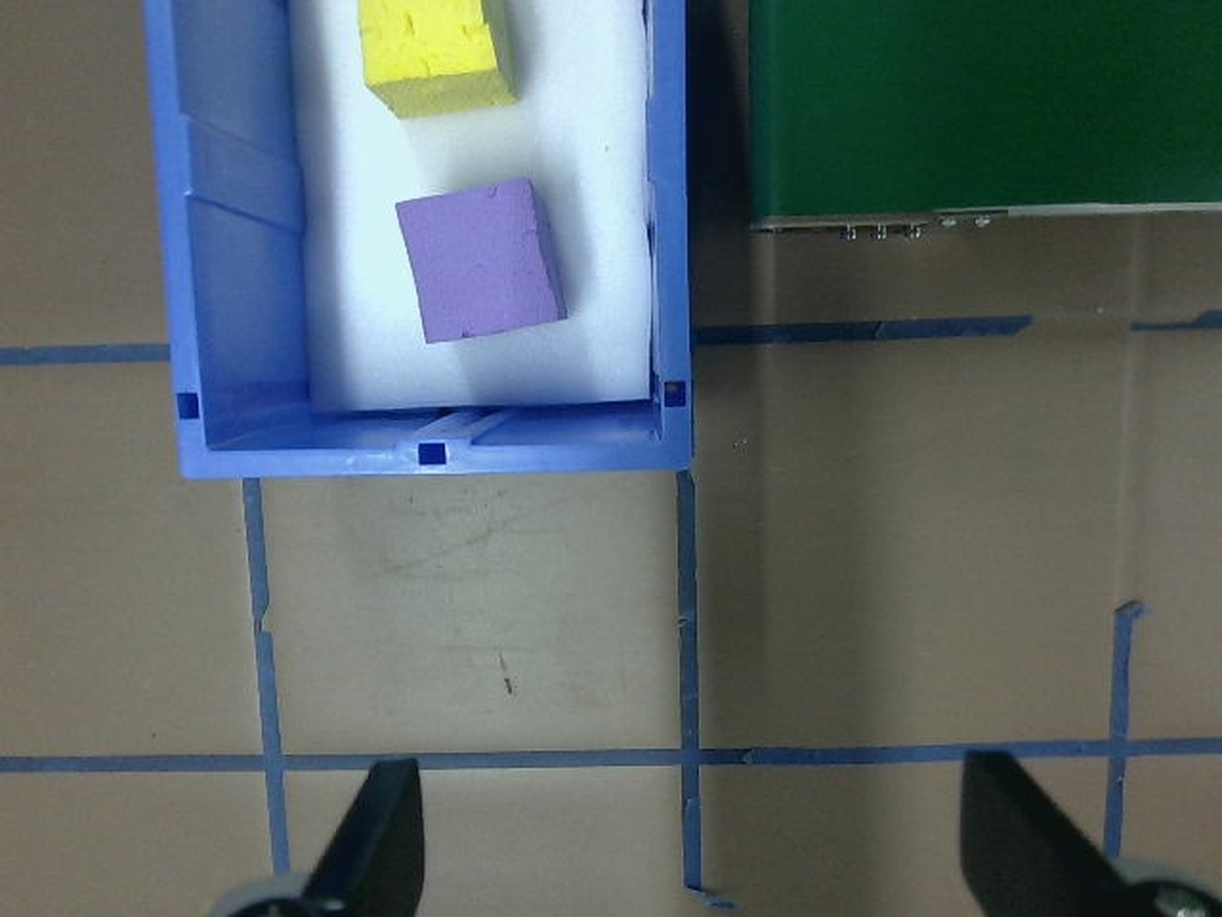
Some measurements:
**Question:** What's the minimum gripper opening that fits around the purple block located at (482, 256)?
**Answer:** Around 59 mm

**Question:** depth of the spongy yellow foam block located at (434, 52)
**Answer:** Around 367 mm

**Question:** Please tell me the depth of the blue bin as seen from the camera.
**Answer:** Around 367 mm

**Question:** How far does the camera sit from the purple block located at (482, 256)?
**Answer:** Around 380 mm

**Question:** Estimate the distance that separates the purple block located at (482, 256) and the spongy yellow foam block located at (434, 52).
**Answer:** Around 85 mm

